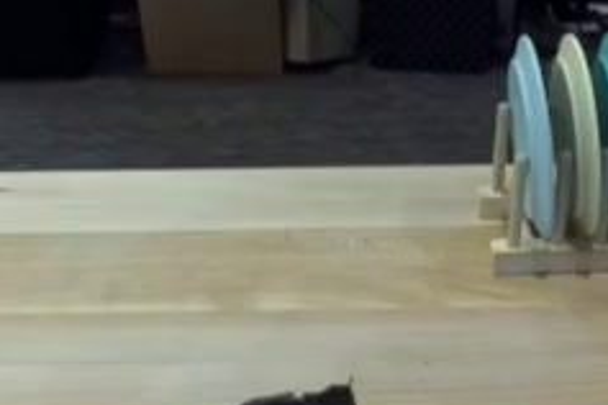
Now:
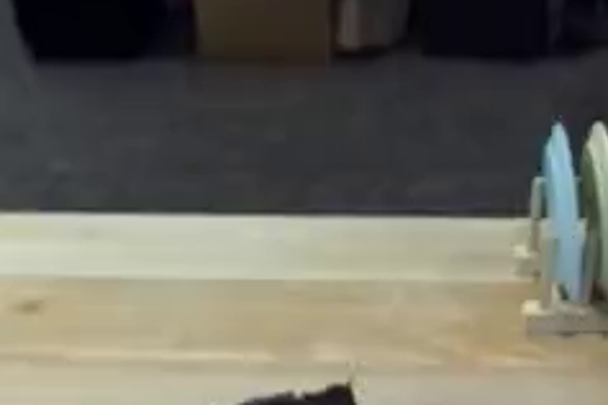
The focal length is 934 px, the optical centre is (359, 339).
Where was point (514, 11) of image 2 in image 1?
[464, 20]
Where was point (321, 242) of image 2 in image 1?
[265, 192]
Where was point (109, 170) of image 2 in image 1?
hidden
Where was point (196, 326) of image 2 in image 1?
[123, 278]
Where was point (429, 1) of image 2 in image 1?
[379, 12]
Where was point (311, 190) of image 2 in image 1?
hidden
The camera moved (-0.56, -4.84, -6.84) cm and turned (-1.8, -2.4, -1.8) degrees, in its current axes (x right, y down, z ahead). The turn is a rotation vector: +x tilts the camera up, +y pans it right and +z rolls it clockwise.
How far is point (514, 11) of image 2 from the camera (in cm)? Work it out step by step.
Match in image 1: (464, 20)
Lens distortion: small
Corrected for the turn = (464, 20) rotated by (1.8, 2.4, 1.8) degrees = (516, -11)
Parallax in y = -11 − 11 = -22 px
Pixels from centre = -11 − 339 = -350 px
Depth = (focal length × move down − pixels from centre × move ahead) ÷ parallax = (934 × (-4.84) − (-350) × (-6.84)) ÷ (-22) = (-4520.56 − 2394) ÷ (-22) = -6914.56 ÷ (-22) = 314.3 cm
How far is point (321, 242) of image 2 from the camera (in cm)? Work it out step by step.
Match in image 1: (265, 192)
Lens distortion: small
Corrected for the turn = (265, 192) rotated by (1.8, 2.4, 1.8) degrees = (309, 160)
Parallax in y = 160 − 242 = -82 px
Pixels from centre = 160 − 339 = -179 px
Depth = (focal length × move down − pixels from centre × move ahead) ÷ parallax = (934 × (-4.84) − (-179) × (-6.84)) ÷ (-82) = (-4520.56 − 1224.36) ÷ (-82) = -5744.92 ÷ (-82) = 70.1 cm
